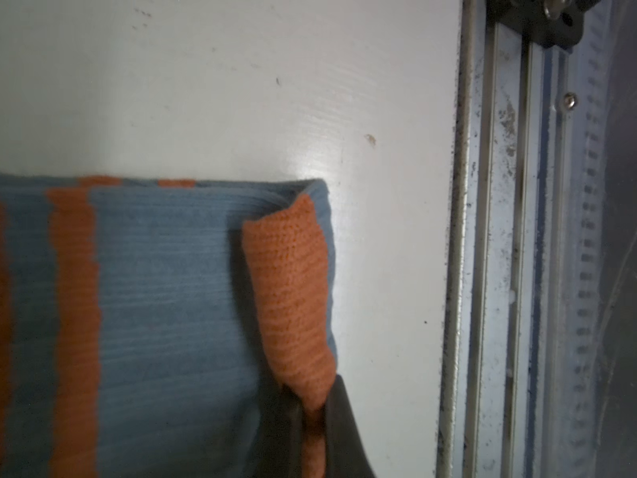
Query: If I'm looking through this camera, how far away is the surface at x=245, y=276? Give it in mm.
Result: 90 millimeters
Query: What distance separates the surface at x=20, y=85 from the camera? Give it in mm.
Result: 71 millimeters
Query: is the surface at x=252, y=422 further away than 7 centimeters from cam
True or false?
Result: true
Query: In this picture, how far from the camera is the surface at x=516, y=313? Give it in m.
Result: 0.152 meters
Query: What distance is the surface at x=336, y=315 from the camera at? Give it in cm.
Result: 11.0 centimeters
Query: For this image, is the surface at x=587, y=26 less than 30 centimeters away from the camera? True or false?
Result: true
